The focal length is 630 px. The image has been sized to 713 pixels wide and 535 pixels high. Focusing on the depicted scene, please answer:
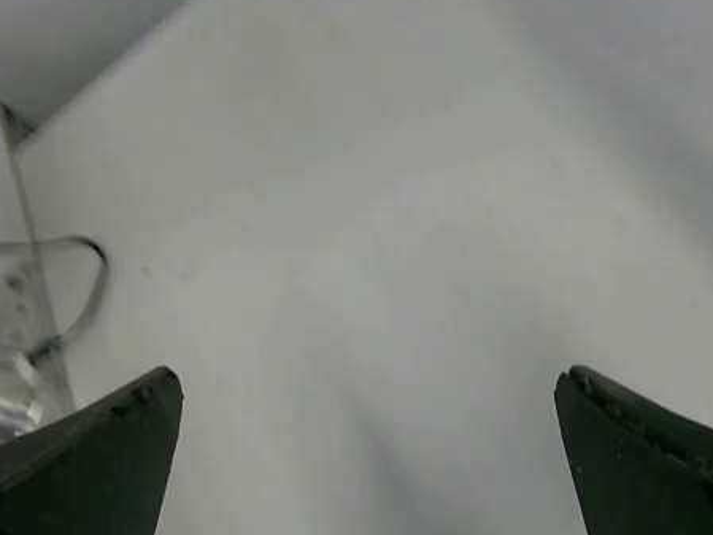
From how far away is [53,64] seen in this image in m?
0.655

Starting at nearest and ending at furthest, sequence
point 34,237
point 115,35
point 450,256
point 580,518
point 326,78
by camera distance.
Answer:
point 580,518, point 450,256, point 326,78, point 34,237, point 115,35

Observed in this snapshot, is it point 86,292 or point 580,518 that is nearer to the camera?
point 580,518

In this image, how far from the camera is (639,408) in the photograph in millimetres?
109

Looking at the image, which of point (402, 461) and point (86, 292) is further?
point (86, 292)

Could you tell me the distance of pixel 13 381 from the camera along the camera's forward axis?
0.425 meters

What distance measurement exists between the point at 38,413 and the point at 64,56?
1.316 feet

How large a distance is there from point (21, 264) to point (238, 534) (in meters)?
0.300

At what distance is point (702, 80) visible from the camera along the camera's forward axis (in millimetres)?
317

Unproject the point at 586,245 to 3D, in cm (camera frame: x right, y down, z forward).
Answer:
(11.6, -1.1, 30.9)

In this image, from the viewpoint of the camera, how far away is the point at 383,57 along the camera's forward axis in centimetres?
42.5

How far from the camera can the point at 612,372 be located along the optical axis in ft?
0.917

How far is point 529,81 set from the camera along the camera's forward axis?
1.195ft

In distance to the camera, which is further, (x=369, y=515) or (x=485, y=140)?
(x=485, y=140)

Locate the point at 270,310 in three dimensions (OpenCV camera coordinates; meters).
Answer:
(-0.052, 0.027, 0.380)

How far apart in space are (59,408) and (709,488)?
16.83 inches

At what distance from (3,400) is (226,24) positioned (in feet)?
1.092

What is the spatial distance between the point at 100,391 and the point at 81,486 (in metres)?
0.345

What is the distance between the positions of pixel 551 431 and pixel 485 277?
0.087 meters

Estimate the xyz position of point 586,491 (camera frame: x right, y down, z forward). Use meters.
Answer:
(0.048, 0.047, 0.126)

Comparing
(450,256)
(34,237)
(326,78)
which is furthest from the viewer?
(34,237)

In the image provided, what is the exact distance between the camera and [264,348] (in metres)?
0.371

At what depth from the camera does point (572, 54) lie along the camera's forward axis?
359 mm
